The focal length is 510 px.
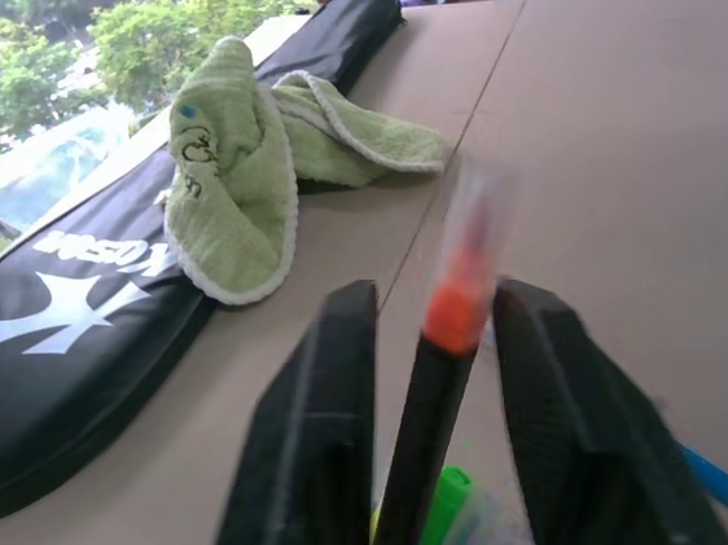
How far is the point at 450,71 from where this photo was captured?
1.712ft

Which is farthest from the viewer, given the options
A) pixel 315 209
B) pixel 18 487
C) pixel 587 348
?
pixel 315 209

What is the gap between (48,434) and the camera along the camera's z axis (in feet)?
0.951

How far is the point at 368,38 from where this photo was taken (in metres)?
0.578

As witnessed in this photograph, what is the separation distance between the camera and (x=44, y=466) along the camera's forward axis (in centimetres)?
28.5

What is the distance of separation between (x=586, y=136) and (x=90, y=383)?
0.377 m

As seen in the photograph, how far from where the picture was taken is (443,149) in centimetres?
42.2

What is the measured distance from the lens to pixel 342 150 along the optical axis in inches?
16.31

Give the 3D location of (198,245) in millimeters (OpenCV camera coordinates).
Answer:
(-113, -19, 353)

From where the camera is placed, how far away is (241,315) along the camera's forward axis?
34.6 centimetres

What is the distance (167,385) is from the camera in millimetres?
320

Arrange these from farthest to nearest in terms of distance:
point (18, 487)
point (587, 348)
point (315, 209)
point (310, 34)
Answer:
point (310, 34)
point (315, 209)
point (18, 487)
point (587, 348)

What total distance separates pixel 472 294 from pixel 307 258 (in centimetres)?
28.9

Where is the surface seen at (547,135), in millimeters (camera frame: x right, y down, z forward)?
(144, -108, 395)

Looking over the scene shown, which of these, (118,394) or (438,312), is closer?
(438,312)

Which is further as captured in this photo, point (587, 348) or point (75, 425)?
point (75, 425)

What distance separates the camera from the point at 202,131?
37.4 cm

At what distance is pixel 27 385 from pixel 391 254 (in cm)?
24.0

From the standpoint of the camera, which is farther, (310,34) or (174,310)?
(310,34)

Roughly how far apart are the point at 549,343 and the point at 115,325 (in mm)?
316

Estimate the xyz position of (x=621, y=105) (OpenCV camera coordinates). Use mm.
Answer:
(206, -134, 398)

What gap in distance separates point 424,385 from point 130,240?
0.363 m

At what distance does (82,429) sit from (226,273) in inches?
4.79
